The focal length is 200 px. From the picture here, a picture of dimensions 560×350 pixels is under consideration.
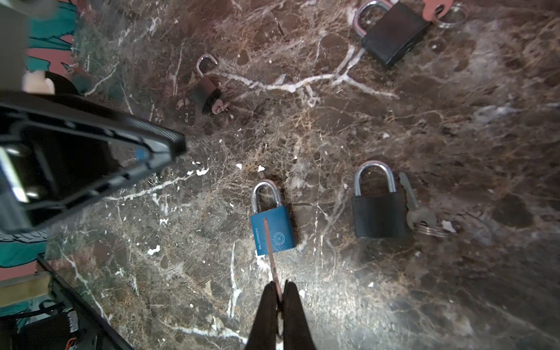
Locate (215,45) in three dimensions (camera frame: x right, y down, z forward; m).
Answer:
(-0.077, -0.157, 0.243)

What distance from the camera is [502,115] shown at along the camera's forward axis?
11.6cm

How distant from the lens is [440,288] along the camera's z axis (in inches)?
4.85

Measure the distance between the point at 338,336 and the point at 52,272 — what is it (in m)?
0.673

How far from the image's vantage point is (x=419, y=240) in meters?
0.130

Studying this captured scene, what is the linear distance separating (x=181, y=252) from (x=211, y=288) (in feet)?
0.201

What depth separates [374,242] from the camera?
0.143 meters

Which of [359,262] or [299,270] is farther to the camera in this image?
[299,270]

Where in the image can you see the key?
(269, 251)

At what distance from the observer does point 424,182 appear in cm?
13.1

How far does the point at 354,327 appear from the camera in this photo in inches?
5.73

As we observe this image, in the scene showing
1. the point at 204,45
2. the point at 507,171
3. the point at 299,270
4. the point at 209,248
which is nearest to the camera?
the point at 507,171

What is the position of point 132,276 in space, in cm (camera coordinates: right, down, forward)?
(-21.9, 13.4, 29.6)

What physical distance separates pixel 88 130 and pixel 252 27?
185 millimetres

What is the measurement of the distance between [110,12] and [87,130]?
1.597ft

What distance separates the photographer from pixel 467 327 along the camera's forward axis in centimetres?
11.6

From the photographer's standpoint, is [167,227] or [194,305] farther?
[167,227]

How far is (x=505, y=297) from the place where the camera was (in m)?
0.110
